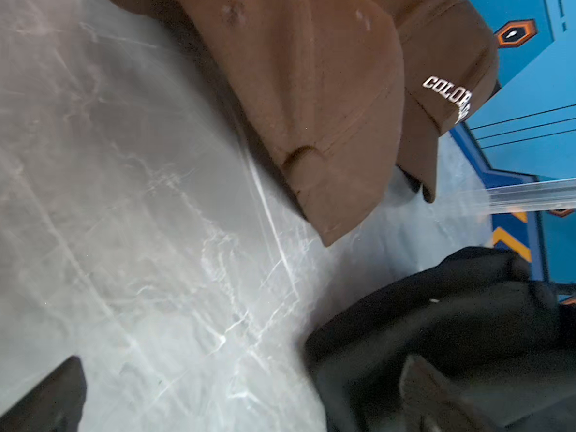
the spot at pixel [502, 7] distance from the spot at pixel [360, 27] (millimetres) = 389
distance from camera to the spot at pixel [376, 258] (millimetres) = 333
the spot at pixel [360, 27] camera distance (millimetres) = 127
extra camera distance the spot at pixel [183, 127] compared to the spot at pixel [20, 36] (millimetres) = 58
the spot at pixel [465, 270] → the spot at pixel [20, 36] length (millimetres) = 284
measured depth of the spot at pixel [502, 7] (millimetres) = 403
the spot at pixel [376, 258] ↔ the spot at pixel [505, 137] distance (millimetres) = 466
